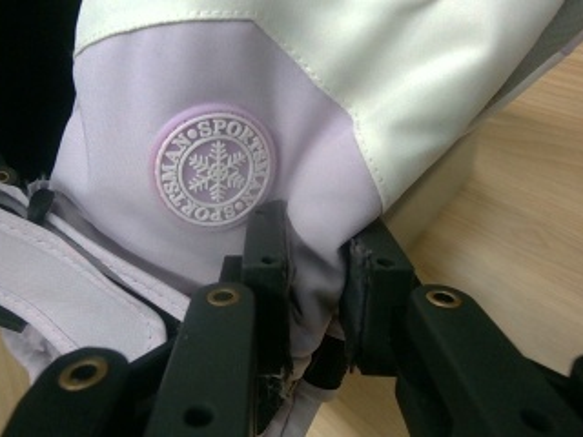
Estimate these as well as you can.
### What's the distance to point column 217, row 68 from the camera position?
0.078 m

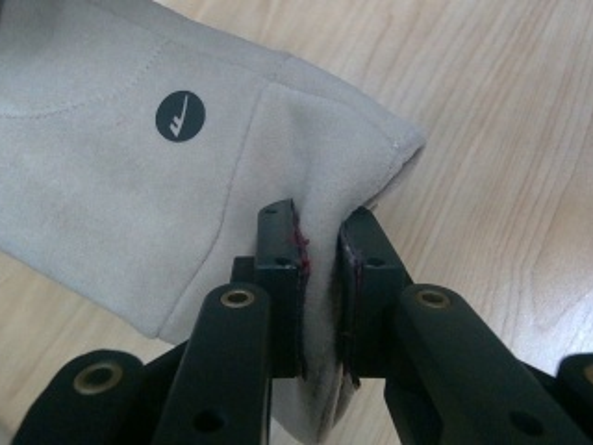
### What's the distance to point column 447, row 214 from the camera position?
0.198 m

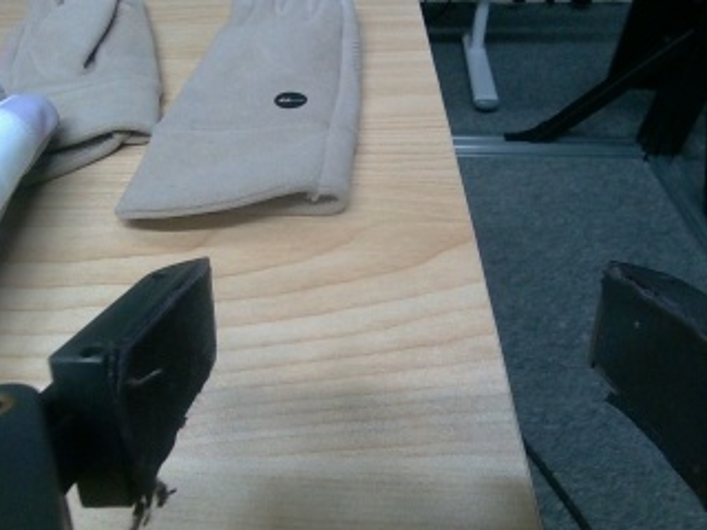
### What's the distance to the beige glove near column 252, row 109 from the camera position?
0.218 m

